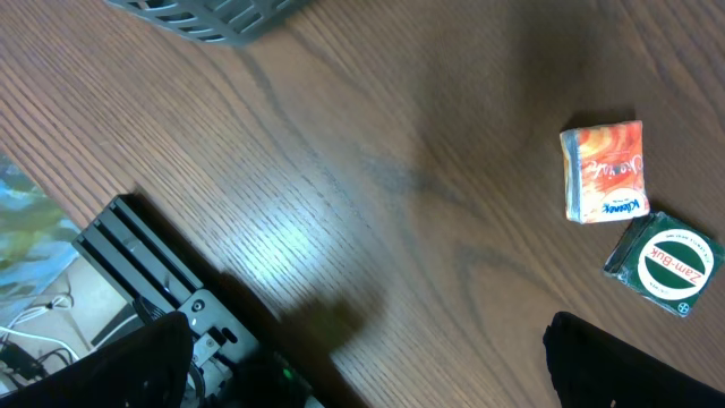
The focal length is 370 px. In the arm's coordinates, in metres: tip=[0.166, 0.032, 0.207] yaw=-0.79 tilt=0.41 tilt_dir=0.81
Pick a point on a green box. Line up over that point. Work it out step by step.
Green box: at (665, 260)
Where the gripper would land: (367, 231)
Offset right in the image: about 0.231 m
Offset up in the image: about -0.017 m
Image right, in the arm's axes = (cos(yaw), sin(yaw)) = (cos(-0.79), sin(-0.79)) = (0.704, -0.710)
Image up, in the arm's axes = (-sin(yaw), cos(yaw)) = (0.710, 0.704)
Move = offset right * image right + offset up * image up = 0.231 * (0.704, -0.710) + (-0.017) * (0.710, 0.704) = (0.151, -0.176) m
New position = tip + move = (0.166, 0.032) + (0.151, -0.176) = (0.317, -0.144) m
Length of the move = sqrt(0.151^2 + (-0.176)^2) = 0.232 m
Lined up already (within 0.02 m)? 0.232 >= 0.02, so no
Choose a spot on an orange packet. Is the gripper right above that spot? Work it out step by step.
Orange packet: at (603, 147)
Where the gripper would land: (367, 231)
Offset right in the image: about 0.175 m
Offset up in the image: about 0.069 m
Image right, in the arm's axes = (cos(yaw), sin(yaw)) = (cos(-0.79), sin(-0.79)) = (0.704, -0.710)
Image up, in the arm's axes = (-sin(yaw), cos(yaw)) = (0.710, 0.704)
Move = offset right * image right + offset up * image up = 0.175 * (0.704, -0.710) + 0.069 * (0.710, 0.704) = (0.172, -0.076) m
New position = tip + move = (0.166, 0.032) + (0.172, -0.076) = (0.338, -0.044) m
Length of the move = sqrt(0.172^2 + (-0.076)^2) = 0.188 m
Lined up (within 0.02 m)? 0.188 >= 0.02, so no
